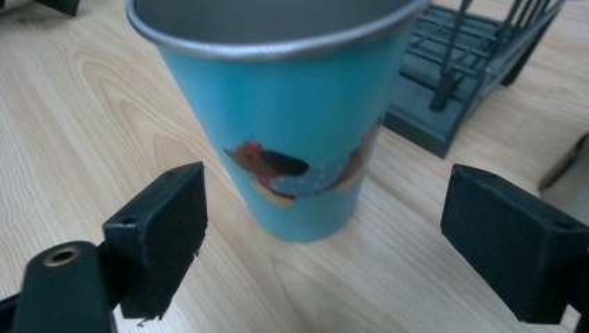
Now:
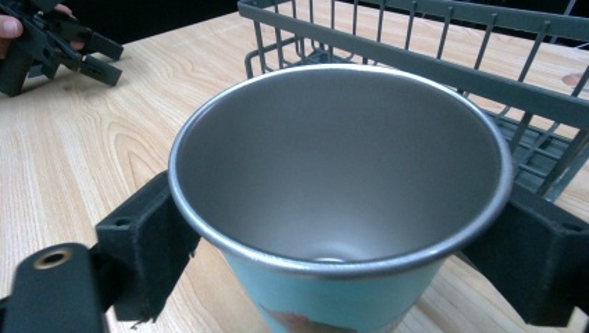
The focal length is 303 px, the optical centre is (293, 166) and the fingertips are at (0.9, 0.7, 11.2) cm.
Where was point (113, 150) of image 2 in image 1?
[82, 77]
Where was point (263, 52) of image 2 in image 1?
out of view
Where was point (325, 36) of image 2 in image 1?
out of view
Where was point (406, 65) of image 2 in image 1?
out of view
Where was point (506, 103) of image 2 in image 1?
out of view
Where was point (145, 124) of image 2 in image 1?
[112, 51]
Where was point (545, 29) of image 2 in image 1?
out of view
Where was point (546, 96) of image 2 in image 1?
out of view
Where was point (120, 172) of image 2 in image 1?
[92, 97]
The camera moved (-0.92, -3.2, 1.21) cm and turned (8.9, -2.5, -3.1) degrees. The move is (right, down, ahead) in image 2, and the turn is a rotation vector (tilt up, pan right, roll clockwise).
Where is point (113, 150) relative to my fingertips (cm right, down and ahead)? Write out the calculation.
In image 1: (82, 77)
Lens distortion: small
Without the rotation = (82, 77) rotated by (-8.9, 2.5, 3.1) degrees = (111, 118)
Shift in y = 118 - 150 = -32 px
Pixels from centre = 118 - 166 = -48 px
Depth = (focal length * move down - pixels from centre * move ahead) / shift = (303 * (-3.2) - (-48) * 1.21) / (-32) = (-969.6 - (-58.08)) / (-32) = -911.52 / (-32) = 28.5 cm
Right of the camera ~ -17.1 cm
Down from the camera ~ -1.5 cm
From the fingertips = (right, down, depth) - fingertips = (-17.1, -1.5, 28.5) - (0.9, 0.7, 11.2) = (-18.0, -2.2, 17.3) cm
Is that point where the fingertips would close? no
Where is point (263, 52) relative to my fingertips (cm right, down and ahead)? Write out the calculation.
In image 1: out of view, so can't triangulate
Depth by eye ~ 26.5 cm
Right of the camera = (x - centre x) * depth / focal length = (263 - 293) * 26.5 / 303 = -2.6 cm
Down from the camera = (y - centre y) * depth / focal length = (52 - 166) * 26.5 / 303 = -10.0 cm
From the fingertips = (right, down, depth) - fingertips = (-2.6, -10.0, 26.5) - (0.9, 0.7, 11.2) = (-3.5, -10.7, 15.3) cm
Is that point where the fingertips would close? no
